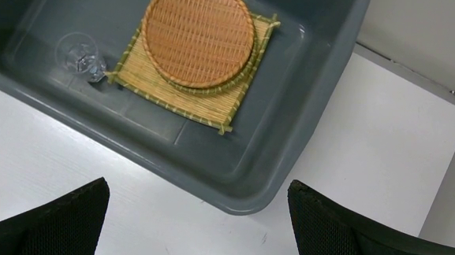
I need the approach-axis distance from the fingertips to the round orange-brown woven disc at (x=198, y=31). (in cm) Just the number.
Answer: 38.4
